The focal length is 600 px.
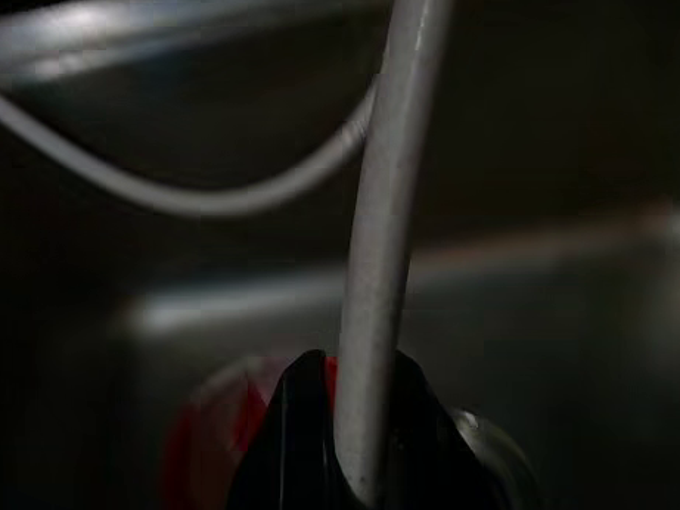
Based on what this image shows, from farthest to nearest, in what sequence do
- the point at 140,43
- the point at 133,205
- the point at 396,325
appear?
1. the point at 133,205
2. the point at 140,43
3. the point at 396,325

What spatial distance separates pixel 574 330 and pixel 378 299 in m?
0.34

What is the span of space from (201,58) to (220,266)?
0.14 metres

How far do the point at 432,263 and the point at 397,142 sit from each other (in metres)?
0.34

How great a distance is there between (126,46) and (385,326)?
277 mm

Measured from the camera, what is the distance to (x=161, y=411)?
0.37m

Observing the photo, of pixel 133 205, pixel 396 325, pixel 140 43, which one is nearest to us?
pixel 396 325

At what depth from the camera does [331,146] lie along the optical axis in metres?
0.33

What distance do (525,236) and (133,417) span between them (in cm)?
27.9

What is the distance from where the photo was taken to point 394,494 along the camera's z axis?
6.8 cm

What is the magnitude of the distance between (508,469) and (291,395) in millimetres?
290

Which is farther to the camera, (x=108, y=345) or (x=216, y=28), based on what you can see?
(x=108, y=345)

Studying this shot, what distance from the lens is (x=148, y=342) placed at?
39.0 cm

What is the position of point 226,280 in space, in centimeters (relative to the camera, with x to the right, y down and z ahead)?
(-7.7, 1.7, 39.8)

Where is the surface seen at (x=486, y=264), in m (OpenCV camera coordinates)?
(0.095, 0.006, 0.401)

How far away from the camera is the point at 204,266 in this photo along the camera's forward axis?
390 millimetres

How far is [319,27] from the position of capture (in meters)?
0.31

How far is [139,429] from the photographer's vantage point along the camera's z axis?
1.181 ft

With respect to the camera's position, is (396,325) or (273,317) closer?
(396,325)

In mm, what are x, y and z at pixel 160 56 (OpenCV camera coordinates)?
(-93, -102, 303)

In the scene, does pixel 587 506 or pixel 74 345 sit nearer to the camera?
pixel 587 506

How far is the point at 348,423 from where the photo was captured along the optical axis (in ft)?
0.23

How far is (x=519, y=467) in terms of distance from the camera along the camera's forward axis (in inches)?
13.06
